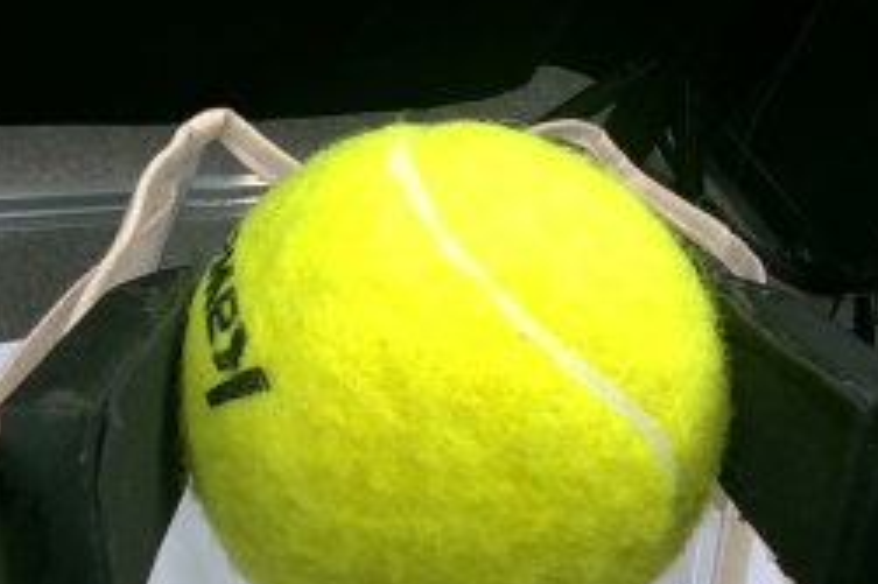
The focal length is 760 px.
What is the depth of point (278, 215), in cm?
8.4
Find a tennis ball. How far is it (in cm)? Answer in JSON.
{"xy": [456, 372], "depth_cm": 6.9}
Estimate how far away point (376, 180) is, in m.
0.078
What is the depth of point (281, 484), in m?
0.076
